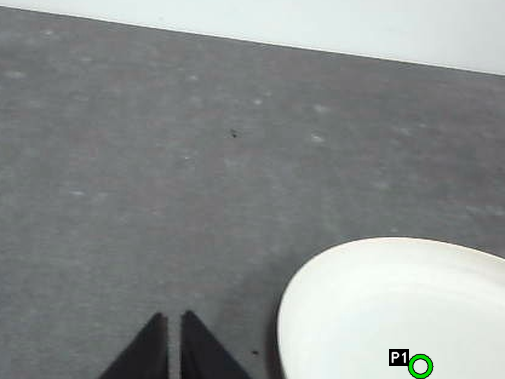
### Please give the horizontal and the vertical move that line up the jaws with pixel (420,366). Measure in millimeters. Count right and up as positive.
[125, -110]

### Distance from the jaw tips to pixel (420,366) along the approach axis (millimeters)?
130

